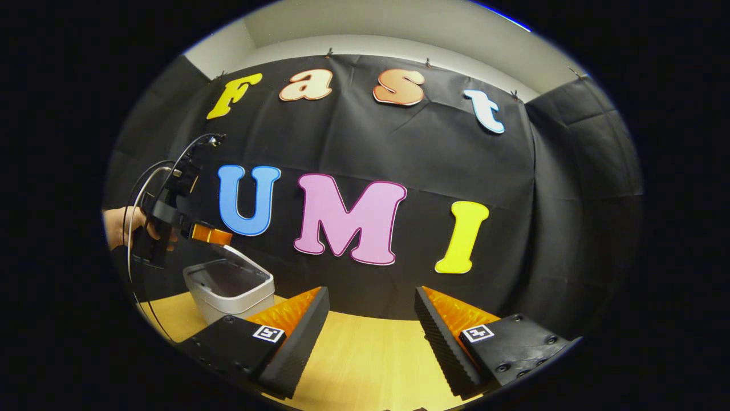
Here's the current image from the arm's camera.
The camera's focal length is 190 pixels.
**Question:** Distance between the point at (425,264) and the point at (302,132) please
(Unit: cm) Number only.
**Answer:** 69.9

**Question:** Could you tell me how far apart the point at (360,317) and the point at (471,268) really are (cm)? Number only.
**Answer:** 52.0

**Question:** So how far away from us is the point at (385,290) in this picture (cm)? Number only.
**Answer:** 61.9

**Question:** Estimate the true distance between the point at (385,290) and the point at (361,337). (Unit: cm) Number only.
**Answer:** 23.4

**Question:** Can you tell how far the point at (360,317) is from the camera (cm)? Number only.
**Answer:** 66.6

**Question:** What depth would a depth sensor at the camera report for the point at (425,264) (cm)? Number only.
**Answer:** 60.3

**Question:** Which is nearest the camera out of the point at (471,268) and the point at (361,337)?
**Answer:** point at (361,337)

